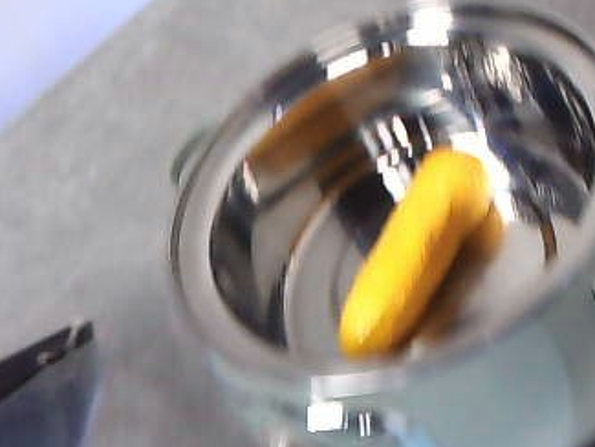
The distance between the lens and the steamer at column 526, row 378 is 33.3 centimetres.
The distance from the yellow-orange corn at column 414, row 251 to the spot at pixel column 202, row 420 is 18.8 centimetres.
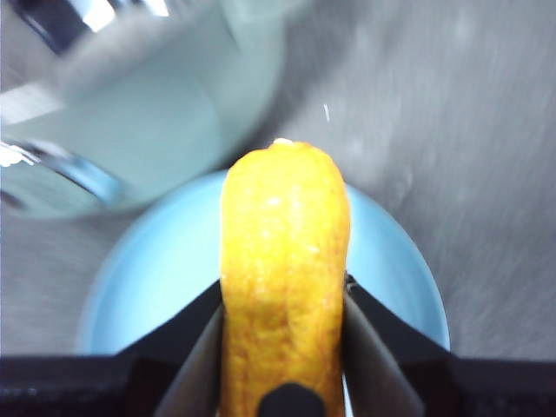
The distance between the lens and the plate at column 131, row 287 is 24.5 centimetres.
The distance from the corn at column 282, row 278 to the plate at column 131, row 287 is 18.2 centimetres.
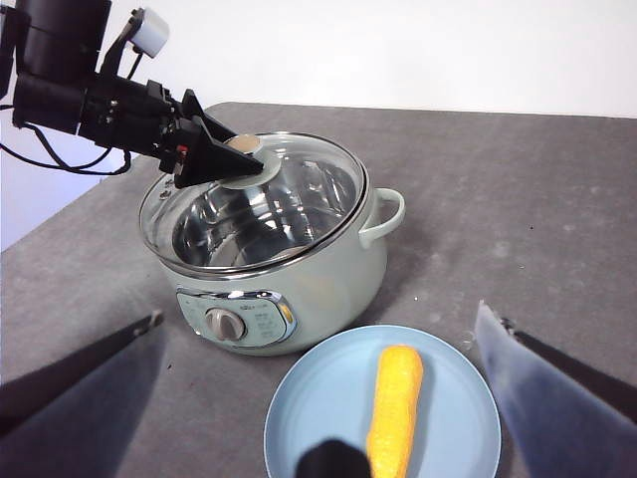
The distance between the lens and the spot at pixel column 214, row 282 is 40.2 centimetres.
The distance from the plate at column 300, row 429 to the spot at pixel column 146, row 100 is 31.2 centimetres.
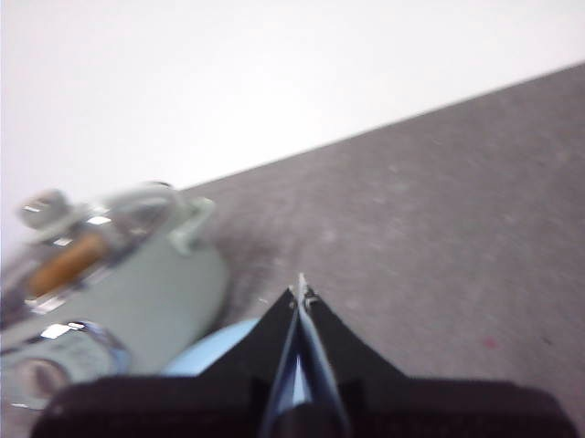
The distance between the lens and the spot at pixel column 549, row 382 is 26.1 centimetres.
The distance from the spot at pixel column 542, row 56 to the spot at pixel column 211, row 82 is 56.7 centimetres.
